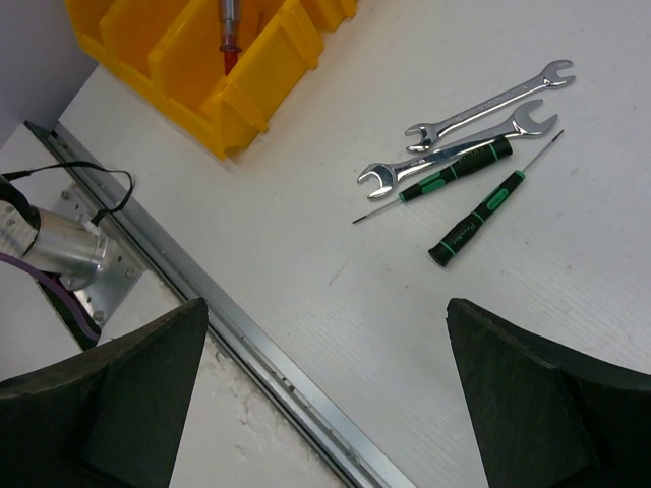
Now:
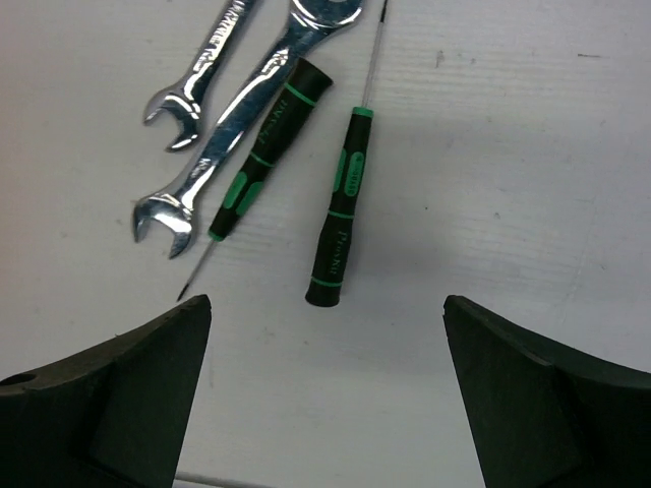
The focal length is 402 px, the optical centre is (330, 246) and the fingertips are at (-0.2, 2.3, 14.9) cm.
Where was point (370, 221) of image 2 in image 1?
[489, 233]
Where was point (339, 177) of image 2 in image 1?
[488, 196]
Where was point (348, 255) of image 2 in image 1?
[468, 241]
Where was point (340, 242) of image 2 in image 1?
[468, 228]
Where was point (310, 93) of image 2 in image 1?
[498, 153]
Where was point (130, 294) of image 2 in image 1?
[329, 208]
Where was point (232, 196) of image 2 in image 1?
[426, 180]
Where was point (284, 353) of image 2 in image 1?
[388, 285]
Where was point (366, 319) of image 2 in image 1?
[453, 290]
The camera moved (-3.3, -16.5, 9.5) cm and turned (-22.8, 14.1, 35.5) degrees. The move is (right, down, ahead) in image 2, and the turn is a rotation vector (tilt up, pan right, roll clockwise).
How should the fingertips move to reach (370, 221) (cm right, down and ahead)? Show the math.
Match in image 1: (489, 233)
Lens distortion: small
Without the rotation = (489, 233) rotated by (22.8, -14.1, -35.5) degrees = (311, 6)
Parallax in y = 6 - 221 = -215 px
Pixels from centre = 6 - 246 = -240 px
Depth = (focal length * move down - pixels from centre * move ahead) / parallax = (402 * (-16.5) - (-240) * 9.5) / (-215) = (-6633 - (-2280)) / (-215) = -4353 / (-215) = 20.2 cm
Right of the camera = (x - centre x) * depth / focal length = (370 - 330) * 20.2 / 402 = 2.0 cm
Down from the camera = (y - centre y) * depth / focal length = (221 - 246) * 20.2 / 402 = -1.3 cm
Offset = (right, down, depth) - fingertips = (2.0, -1.3, 20.2) - (-0.2, 2.3, 14.9) = (2.2, -3.6, 5.3) cm
Would closing now pinch that exact spot? no
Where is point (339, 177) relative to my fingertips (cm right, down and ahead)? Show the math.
Match in image 1: (488, 196)
Lens distortion: small
Without the rotation = (488, 196) rotated by (22.8, -14.1, -35.5) degrees = (288, -35)
Parallax in y = -35 - 177 = -212 px
Pixels from centre = -35 - 246 = -281 px
Depth = (focal length * move down - pixels from centre * move ahead) / parallax = (402 * (-16.5) - (-281) * 9.5) / (-212) = (-6633 - (-2669.5)) / (-212) = -3963.5 / (-212) = 18.7 cm
Right of the camera = (x - centre x) * depth / focal length = (339 - 330) * 18.7 / 402 = 0.4 cm
Down from the camera = (y - centre y) * depth / focal length = (177 - 246) * 18.7 / 402 = -3.2 cm
Offset = (right, down, depth) - fingertips = (0.4, -3.2, 18.7) - (-0.2, 2.3, 14.9) = (0.6, -5.5, 3.8) cm
Would closing now pinch that exact spot? no
